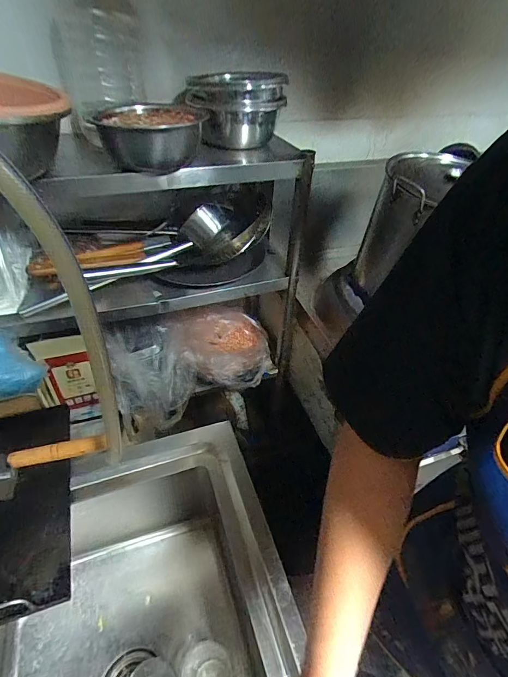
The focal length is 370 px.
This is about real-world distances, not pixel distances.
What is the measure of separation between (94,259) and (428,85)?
118.1cm

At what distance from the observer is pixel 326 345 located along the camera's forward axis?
995 millimetres

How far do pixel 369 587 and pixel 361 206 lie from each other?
1.239 metres

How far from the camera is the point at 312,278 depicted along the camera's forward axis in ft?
4.572

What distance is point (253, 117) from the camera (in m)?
0.833

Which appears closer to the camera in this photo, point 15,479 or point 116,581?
point 15,479

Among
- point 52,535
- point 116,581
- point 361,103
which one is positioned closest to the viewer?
point 52,535

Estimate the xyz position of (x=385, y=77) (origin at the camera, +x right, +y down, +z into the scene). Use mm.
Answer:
(393, -782, 1112)

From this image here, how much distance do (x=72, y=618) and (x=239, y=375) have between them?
0.707 meters

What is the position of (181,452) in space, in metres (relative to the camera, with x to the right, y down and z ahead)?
(-0.144, 0.226, 0.734)

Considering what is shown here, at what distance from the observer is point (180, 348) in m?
1.161

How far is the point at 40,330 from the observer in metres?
0.889

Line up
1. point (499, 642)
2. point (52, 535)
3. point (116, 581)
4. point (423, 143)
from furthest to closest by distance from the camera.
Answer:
point (423, 143) > point (116, 581) > point (52, 535) > point (499, 642)

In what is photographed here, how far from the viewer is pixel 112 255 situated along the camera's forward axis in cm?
97.3

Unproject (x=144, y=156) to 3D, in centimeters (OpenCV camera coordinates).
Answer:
(-20.3, -33.9, 69.0)

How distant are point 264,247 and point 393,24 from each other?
0.687 m

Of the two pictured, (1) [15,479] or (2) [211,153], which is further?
(2) [211,153]

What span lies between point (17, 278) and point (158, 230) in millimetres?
383

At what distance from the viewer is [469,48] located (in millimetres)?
1184

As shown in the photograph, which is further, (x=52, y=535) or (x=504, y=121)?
(x=504, y=121)

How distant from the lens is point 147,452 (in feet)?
2.379

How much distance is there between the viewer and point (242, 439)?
64.35 inches

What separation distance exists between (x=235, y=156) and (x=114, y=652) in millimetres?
1068
